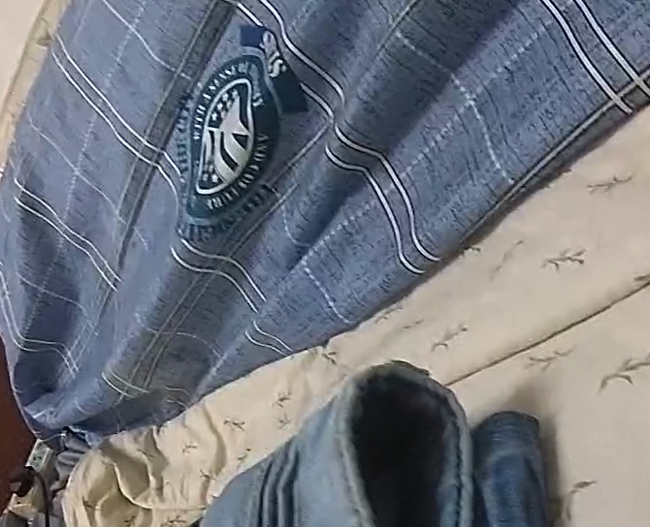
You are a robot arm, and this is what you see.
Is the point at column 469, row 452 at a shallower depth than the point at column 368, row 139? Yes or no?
yes

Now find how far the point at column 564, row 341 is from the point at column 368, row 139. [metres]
0.195 metres

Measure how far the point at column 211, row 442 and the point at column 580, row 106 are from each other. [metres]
0.413 metres

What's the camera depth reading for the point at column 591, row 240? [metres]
0.234 metres

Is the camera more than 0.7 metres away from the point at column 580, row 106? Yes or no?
no

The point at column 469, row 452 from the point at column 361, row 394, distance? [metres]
0.037 metres

